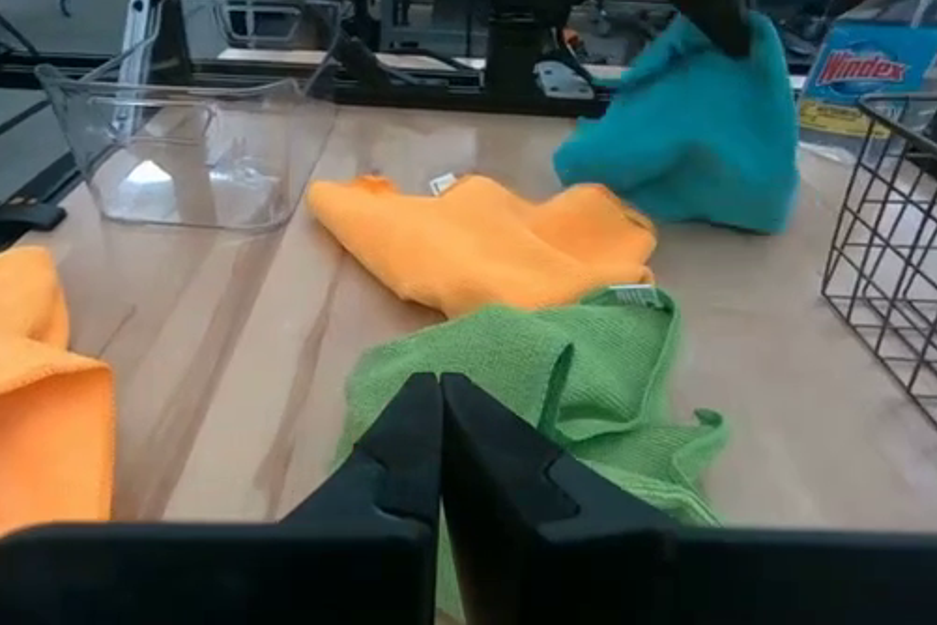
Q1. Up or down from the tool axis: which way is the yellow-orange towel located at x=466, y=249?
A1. Down.

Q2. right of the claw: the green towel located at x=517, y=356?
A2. Yes.

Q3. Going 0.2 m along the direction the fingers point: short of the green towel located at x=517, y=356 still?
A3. No.

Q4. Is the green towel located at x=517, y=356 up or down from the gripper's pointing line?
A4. Down.

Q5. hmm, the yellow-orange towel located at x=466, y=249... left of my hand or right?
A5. Right.

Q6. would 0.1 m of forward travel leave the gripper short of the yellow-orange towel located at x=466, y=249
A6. Yes.

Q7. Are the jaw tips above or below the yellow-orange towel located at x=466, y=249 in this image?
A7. Below.

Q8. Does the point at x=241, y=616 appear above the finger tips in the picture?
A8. No.

